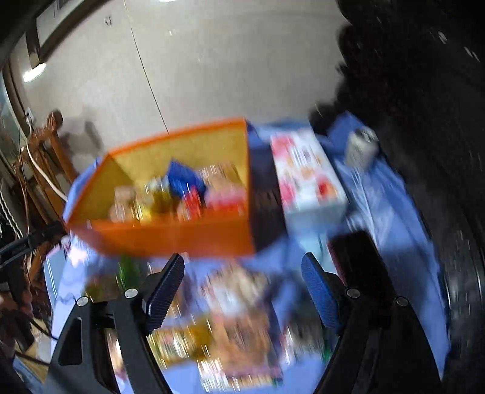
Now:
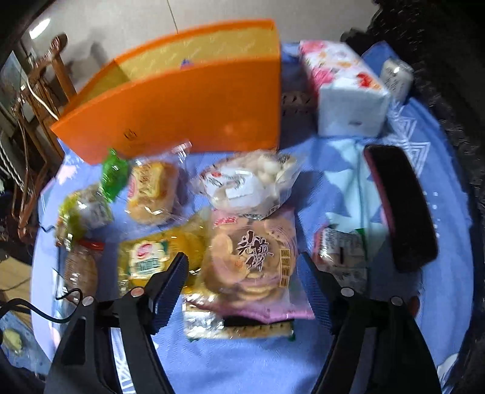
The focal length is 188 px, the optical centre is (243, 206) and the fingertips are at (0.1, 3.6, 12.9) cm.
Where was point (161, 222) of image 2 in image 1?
[177, 315]
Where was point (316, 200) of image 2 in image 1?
[286, 292]
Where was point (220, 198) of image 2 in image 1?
[216, 306]
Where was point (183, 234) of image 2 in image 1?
[195, 330]
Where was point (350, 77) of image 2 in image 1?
[310, 191]
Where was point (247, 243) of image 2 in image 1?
[237, 334]
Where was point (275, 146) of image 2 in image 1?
[253, 252]
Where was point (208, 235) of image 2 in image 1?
[212, 330]
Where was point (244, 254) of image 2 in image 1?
[236, 341]
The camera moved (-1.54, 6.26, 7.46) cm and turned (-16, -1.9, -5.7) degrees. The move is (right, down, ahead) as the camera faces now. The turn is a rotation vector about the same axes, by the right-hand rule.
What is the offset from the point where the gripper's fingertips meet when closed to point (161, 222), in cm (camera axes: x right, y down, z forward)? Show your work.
In image 1: (177, 315)
Lens distortion: too large to triangulate
Estimated depth ≈ 17.9 cm
Right of the camera ≈ -8.4 cm
Down from the camera ≈ 1.7 cm
From the fingertips = (right, down, depth) − fingertips = (-8.4, 1.7, 17.9) − (0.1, 3.6, 12.9) = (-8.5, -1.9, 5.0) cm
Would the fingertips close on that exact spot? no
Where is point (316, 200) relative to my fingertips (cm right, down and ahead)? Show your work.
In image 1: (286, 292)
Lens distortion: too large to triangulate
Estimated depth ≈ 17.6 cm
Right of the camera ≈ 7.3 cm
Down from the camera ≈ -0.6 cm
From the fingertips = (right, down, depth) − fingertips = (7.3, -0.6, 17.6) − (0.1, 3.6, 12.9) = (7.2, -4.2, 4.7) cm
Would the fingertips close on that exact spot? no
